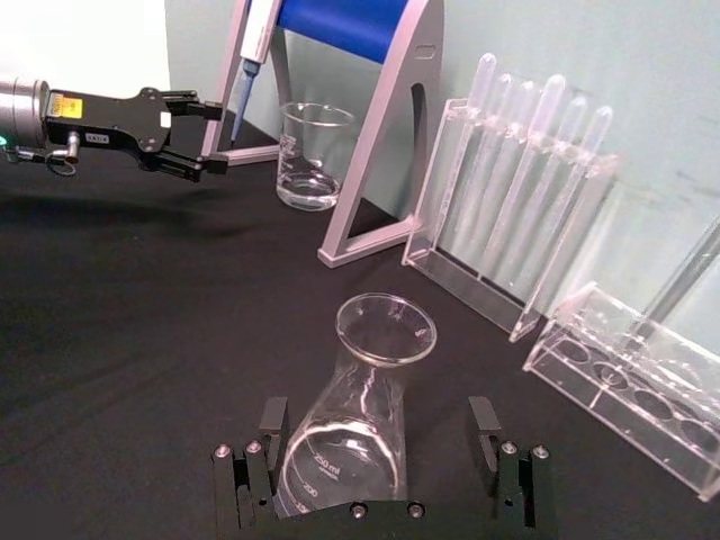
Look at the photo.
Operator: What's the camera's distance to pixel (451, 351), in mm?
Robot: 404 millimetres
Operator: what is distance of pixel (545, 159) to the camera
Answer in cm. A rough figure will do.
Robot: 42 centimetres
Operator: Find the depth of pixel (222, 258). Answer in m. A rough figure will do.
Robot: 0.46 metres
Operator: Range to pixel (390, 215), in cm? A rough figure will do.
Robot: 61 centimetres
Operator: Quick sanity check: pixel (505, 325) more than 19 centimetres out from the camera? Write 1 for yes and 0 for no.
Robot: 1
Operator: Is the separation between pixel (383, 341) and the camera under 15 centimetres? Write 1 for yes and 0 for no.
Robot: 0
